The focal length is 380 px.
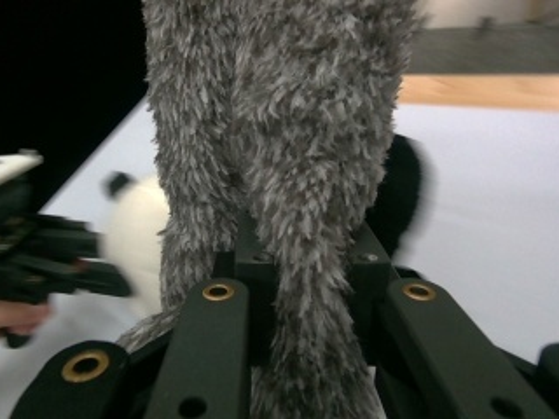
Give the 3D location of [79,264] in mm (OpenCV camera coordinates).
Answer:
(-154, 42, 285)

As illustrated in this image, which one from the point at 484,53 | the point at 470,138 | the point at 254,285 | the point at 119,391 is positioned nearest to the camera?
the point at 119,391

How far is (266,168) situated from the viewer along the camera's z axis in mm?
85

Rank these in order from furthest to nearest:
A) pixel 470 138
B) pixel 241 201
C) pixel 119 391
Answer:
1. pixel 470 138
2. pixel 241 201
3. pixel 119 391

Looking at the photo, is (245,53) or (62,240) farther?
(62,240)

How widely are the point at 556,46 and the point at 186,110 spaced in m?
1.57

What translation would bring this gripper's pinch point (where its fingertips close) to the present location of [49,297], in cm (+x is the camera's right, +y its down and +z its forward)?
(-16.7, 5.6, 14.9)

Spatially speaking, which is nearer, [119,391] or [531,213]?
[119,391]

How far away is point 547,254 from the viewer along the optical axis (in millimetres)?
252

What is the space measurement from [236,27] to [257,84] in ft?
0.06

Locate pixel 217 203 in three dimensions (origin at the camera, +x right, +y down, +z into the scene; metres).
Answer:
(-0.017, -0.002, 0.101)

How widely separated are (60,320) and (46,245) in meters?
0.14

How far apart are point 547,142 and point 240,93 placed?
0.30 m

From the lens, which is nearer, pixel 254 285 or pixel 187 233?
pixel 254 285

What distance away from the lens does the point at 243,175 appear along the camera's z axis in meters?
0.09

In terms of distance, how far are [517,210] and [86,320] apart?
0.40m

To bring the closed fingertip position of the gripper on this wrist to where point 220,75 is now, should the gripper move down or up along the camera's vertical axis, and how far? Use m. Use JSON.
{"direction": "up", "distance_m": 0.039}

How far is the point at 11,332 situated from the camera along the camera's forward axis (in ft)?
0.97

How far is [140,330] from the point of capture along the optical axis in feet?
0.31

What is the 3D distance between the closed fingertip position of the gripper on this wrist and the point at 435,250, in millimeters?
204

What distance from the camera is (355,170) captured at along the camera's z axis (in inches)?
3.26

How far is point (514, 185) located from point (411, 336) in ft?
0.91

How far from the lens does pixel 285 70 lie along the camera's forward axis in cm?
8.2

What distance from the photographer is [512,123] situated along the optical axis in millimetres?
325

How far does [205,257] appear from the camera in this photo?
10.4cm

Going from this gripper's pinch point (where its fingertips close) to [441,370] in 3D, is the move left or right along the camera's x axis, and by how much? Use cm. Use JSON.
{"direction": "right", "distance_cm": 1.8}

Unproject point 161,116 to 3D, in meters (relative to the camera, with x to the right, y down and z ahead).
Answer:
(-0.032, -0.025, 0.100)
